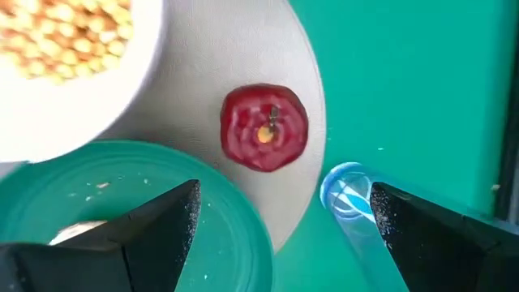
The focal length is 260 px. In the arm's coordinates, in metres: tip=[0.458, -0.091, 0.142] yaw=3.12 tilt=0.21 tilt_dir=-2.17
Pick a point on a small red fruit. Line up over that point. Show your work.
Small red fruit: pixel (266, 128)
Spot straight below the gripper: (269, 162)
Offset right in the image ≈ -0.002 m
Offset up in the image ≈ 0.021 m
Image right, in the arm's axes = (cos(yaw), sin(yaw)) = (cos(3.12), sin(3.12)) = (-1.000, 0.022)
Image up, in the arm's axes = (-sin(yaw), cos(yaw)) = (-0.022, -1.000)
Move = offset right · image right + offset up · image up = -0.002 · (-1.000, 0.022) + 0.021 · (-0.022, -1.000) = (0.002, -0.021) m
New position = tip + move = (0.458, -0.091) + (0.002, -0.021) = (0.460, -0.112) m
Length of the move = √(0.002² + (-0.021)²) = 0.021 m
Already lined up (within 0.02 m)? 0.021 ≥ 0.02, so no
